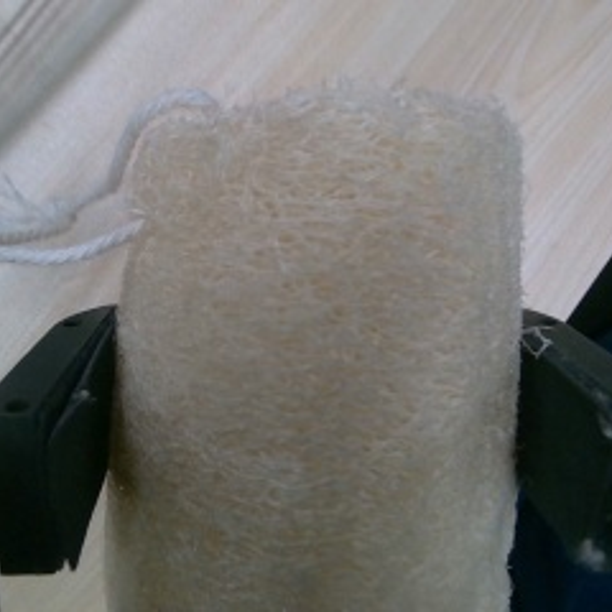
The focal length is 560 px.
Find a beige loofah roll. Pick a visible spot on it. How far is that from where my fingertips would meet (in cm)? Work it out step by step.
Where the fingertips would meet: pixel (297, 343), depth ≈ 11.4 cm
Beige loofah roll: pixel (312, 490), depth ≈ 7.1 cm
Ahead = object depth − fingertip depth = 7.1 − 11.4 = -4.3 cm
Right of the fingertips ≈ -0.2 cm
Down from the fingertips ≈ 1.6 cm
Straight-line distance = √(ahead² + right² + down²) = √((-4.3)² + (-0.2)² + 1.6²) = 4.6 cm
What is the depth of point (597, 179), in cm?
20.5
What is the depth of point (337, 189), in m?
0.068
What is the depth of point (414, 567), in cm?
7.3
